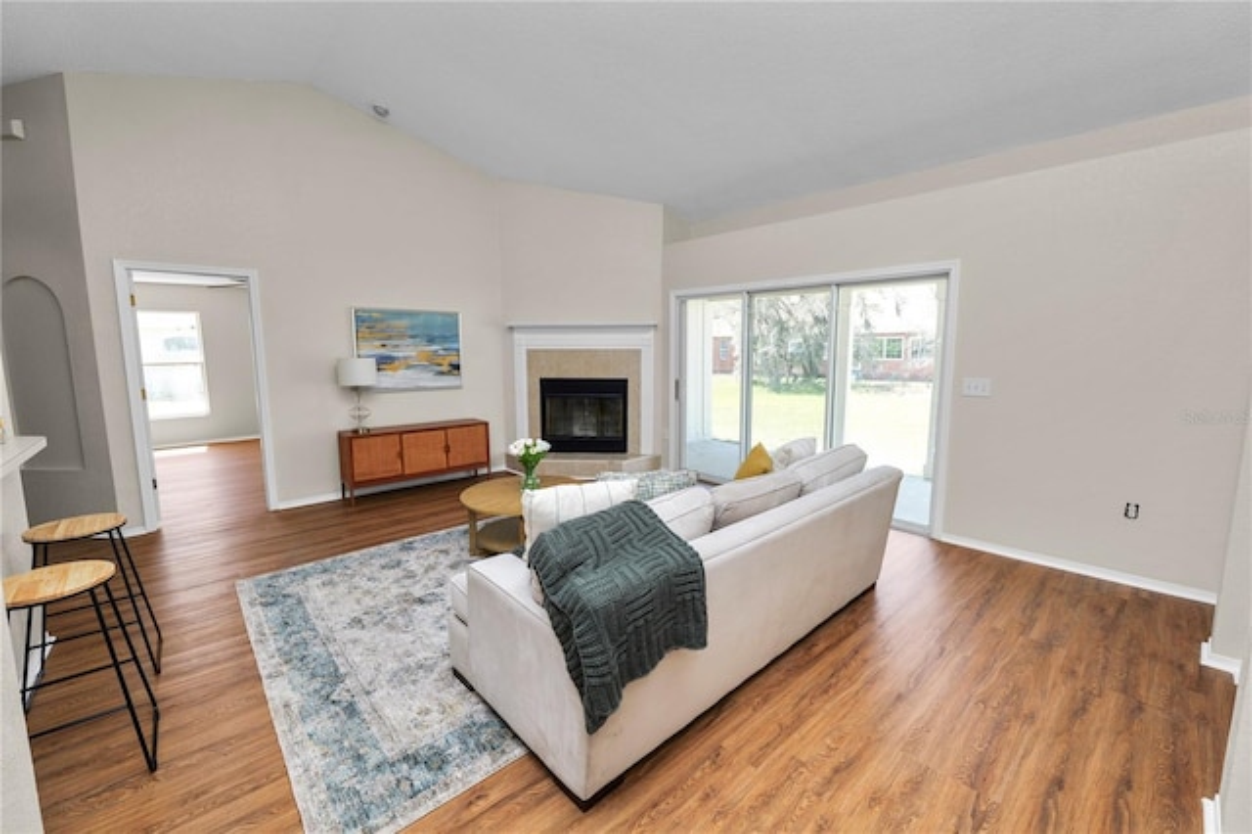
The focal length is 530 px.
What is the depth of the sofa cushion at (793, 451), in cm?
304.5
